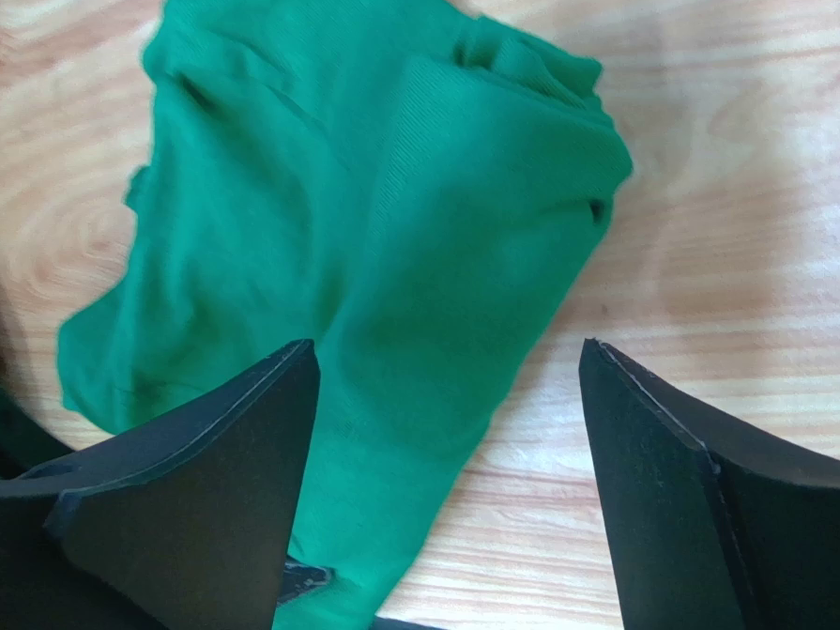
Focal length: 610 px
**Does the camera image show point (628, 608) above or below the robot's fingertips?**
Below.

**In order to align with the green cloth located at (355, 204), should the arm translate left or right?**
Left.

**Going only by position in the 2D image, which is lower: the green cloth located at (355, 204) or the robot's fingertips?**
The robot's fingertips.

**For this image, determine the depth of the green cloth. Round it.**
21 cm.

